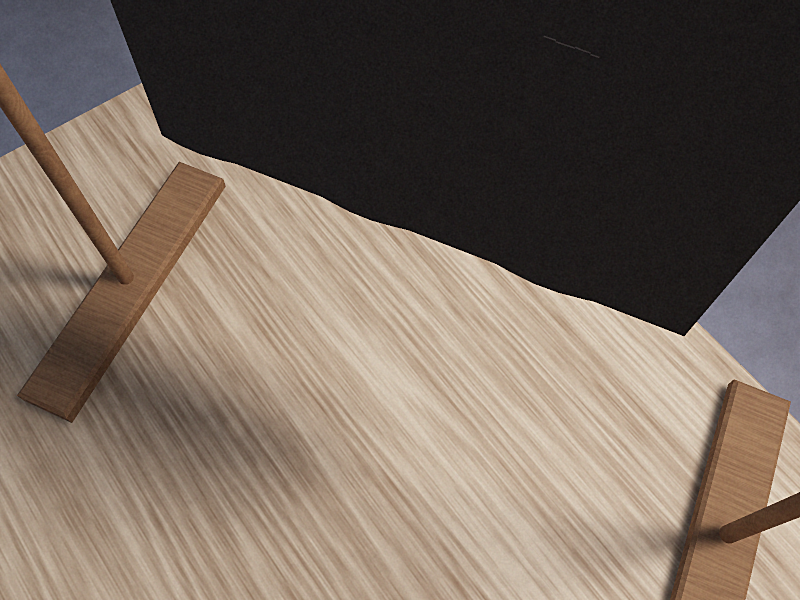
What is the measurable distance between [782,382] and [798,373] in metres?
0.03

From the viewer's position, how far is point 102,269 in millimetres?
440

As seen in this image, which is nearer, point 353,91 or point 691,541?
point 353,91

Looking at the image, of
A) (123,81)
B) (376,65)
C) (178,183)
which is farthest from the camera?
(123,81)

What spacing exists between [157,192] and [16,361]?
0.396ft

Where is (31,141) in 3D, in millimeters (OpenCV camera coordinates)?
(-147, -63, 310)

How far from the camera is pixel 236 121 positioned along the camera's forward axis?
0.723 ft

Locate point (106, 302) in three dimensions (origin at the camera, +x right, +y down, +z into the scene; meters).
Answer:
(-0.158, 0.001, 0.418)

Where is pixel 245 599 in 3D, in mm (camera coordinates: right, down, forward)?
(-73, 141, 365)

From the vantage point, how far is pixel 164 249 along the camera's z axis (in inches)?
17.04

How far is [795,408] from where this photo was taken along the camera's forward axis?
1235mm

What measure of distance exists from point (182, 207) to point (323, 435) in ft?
0.51

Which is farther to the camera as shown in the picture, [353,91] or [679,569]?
[679,569]

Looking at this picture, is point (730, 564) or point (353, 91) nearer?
point (353, 91)

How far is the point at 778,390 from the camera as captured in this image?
1248mm

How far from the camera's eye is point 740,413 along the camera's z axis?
15.61 inches

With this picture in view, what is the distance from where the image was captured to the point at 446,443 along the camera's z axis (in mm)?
399

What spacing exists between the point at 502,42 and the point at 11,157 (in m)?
0.41

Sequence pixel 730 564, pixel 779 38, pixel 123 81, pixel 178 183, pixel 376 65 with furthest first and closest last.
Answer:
pixel 123 81
pixel 178 183
pixel 730 564
pixel 376 65
pixel 779 38

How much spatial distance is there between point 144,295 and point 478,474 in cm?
20.3

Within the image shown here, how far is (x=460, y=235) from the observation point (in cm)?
22.2

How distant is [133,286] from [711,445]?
0.32 meters

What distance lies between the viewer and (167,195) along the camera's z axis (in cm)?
44.8
